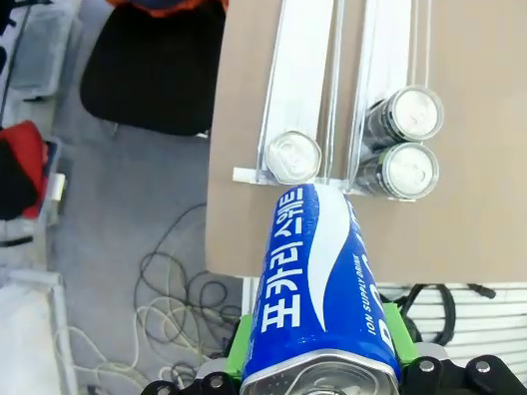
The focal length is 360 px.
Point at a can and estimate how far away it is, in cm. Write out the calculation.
Position in the image: (401, 172)
Endpoints: (397, 145), (397, 197)
Apparent span = 197 - 145 = 52 px
True span ~ 5.1 cm
Depth = focal length * true span / apparent span = 360 * 5.1 / 52 = 35.3 cm
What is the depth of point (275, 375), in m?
0.094
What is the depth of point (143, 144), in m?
1.327
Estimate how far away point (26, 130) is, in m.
1.025
